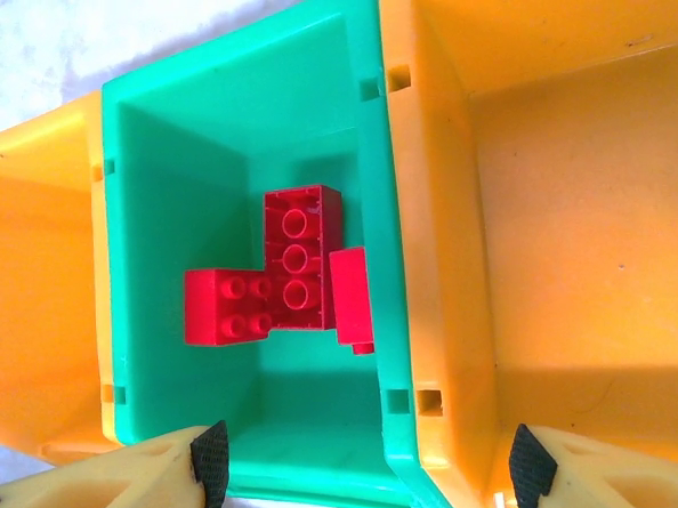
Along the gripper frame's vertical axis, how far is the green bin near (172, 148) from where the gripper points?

38 millimeters up

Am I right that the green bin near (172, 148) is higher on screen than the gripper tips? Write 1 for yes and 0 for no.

1

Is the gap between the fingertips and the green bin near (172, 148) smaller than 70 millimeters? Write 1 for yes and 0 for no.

0

